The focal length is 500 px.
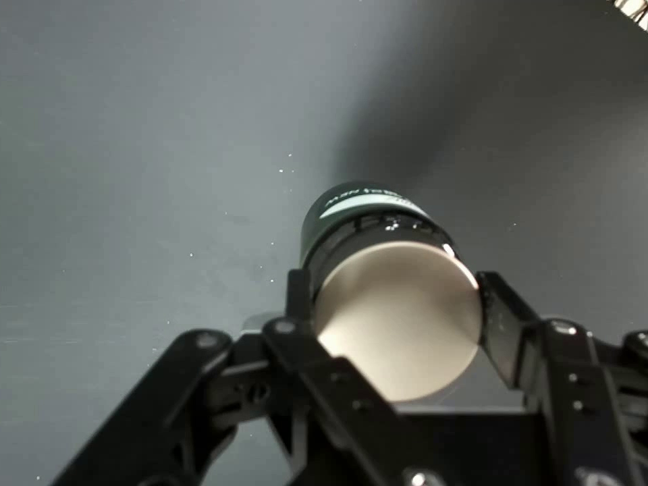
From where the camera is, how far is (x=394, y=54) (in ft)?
1.111

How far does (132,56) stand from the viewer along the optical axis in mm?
341

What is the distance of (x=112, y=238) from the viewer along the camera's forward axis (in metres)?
0.377

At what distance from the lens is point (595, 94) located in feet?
1.132

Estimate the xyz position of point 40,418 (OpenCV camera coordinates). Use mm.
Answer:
(-249, 154, 425)

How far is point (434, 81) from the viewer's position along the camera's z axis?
343 mm

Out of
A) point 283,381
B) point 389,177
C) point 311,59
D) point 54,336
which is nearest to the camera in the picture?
point 283,381

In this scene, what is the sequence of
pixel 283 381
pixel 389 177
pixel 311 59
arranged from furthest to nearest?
pixel 389 177 > pixel 311 59 > pixel 283 381

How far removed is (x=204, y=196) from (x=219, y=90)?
78 millimetres

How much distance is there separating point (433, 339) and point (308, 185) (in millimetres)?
218

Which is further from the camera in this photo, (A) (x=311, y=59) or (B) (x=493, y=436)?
(A) (x=311, y=59)

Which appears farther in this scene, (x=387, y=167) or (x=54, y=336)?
(x=54, y=336)

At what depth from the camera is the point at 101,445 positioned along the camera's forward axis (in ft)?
0.272

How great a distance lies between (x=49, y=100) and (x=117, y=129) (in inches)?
2.04

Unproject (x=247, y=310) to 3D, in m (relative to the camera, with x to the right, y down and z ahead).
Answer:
(-0.061, 0.053, 0.391)

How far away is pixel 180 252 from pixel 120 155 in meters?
0.084

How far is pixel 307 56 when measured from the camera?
1.113 feet

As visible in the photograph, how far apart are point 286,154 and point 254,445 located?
250 millimetres

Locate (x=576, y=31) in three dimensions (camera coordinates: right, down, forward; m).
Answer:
(0.166, -0.140, 0.334)

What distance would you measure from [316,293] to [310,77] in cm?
22.5

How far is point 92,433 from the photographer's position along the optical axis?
427mm

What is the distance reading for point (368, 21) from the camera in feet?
1.093

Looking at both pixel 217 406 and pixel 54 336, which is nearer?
pixel 217 406
